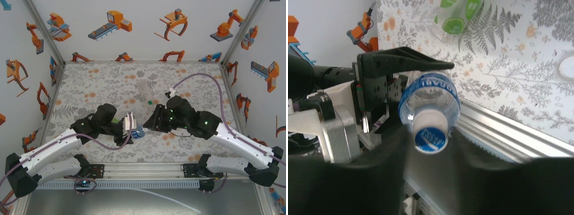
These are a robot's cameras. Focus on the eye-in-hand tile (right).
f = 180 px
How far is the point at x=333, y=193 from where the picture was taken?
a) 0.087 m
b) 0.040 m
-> b
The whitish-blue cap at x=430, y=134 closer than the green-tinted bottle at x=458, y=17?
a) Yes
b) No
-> a
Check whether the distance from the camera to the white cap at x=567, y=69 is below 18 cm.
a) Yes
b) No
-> b
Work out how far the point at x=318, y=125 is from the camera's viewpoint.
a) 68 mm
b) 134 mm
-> b
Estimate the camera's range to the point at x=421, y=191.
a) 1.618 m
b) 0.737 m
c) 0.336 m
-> b
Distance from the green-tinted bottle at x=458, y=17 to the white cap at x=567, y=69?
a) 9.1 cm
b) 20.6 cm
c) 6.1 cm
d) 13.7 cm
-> b
